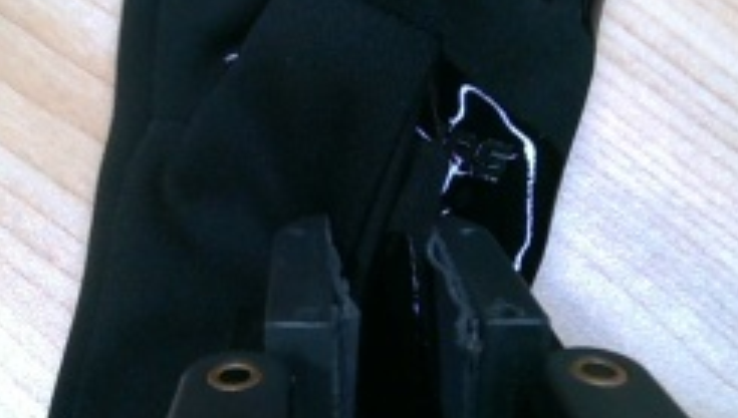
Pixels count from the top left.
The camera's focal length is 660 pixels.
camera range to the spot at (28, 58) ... 12.0 cm.
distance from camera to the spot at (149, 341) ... 9.2 cm.
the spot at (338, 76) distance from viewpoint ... 10.0 cm.
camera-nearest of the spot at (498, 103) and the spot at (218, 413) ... The spot at (218, 413).
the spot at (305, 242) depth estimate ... 9.1 cm.
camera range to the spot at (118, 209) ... 9.8 cm.
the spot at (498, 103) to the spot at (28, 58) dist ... 8.7 cm.
